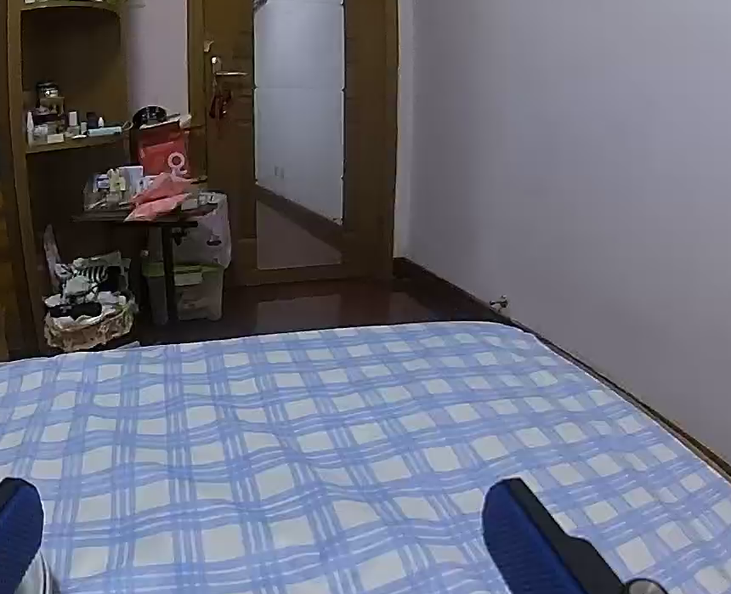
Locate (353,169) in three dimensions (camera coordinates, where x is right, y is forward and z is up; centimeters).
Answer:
(-4.4, 230.1, 56.8)

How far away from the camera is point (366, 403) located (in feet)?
1.762

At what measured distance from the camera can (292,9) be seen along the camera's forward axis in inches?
78.21

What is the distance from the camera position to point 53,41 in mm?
1323

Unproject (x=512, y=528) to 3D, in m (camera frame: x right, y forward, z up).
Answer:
(0.031, 0.094, -0.045)

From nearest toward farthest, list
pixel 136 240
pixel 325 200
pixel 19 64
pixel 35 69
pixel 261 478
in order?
pixel 261 478
pixel 19 64
pixel 35 69
pixel 136 240
pixel 325 200

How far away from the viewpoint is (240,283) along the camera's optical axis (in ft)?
7.448

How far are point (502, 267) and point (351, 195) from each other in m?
0.816

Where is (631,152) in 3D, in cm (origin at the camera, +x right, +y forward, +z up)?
(73.0, 125.4, 39.0)

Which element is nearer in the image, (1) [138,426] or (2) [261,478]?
(2) [261,478]

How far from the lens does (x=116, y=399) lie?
1.653 ft

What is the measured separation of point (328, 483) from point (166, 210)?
3.438ft

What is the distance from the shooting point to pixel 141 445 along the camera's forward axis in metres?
0.437

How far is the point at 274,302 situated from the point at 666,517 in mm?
1901

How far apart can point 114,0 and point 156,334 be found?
1.133m

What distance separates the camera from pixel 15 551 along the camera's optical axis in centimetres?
7.3

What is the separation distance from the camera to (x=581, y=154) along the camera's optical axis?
1.423 m

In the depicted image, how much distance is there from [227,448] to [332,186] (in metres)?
1.986

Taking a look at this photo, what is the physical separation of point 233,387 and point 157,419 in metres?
0.096

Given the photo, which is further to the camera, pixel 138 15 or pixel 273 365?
pixel 138 15

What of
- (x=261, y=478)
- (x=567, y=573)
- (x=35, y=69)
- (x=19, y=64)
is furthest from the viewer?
(x=35, y=69)

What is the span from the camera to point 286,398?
1.769 feet

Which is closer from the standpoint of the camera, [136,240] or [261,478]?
[261,478]
